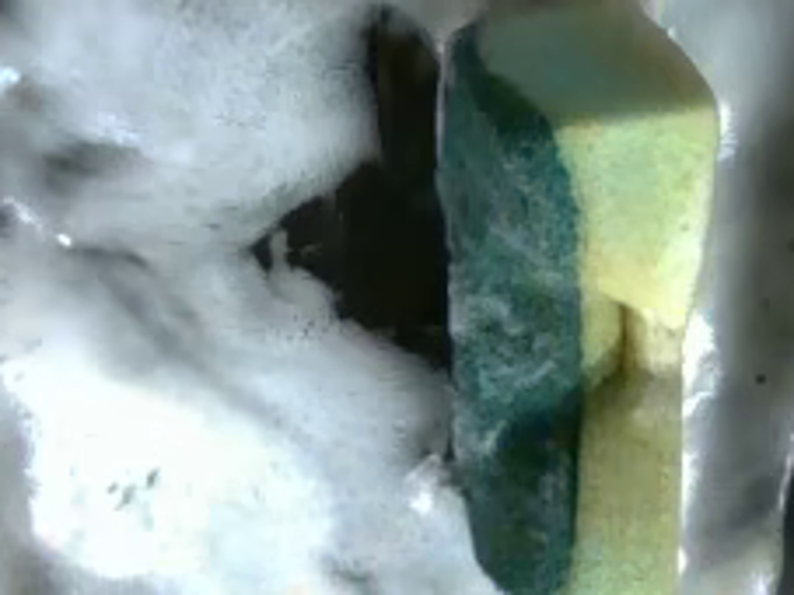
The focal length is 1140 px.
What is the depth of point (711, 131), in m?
0.146
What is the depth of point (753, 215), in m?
0.196
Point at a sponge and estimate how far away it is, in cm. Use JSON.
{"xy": [578, 141], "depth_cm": 14.3}
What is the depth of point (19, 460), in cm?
23.4
